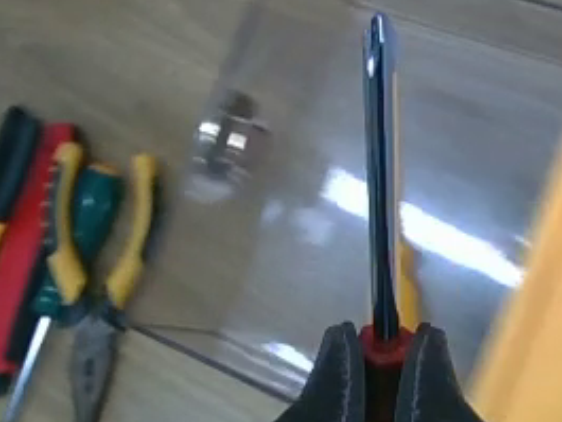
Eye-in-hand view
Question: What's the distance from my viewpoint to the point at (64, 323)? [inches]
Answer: 18.3 inches

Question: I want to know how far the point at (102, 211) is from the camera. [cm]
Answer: 47.5 centimetres

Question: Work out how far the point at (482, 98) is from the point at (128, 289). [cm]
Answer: 21.5 centimetres

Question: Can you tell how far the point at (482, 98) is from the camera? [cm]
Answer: 41.7 centimetres

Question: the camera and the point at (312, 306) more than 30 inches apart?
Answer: No

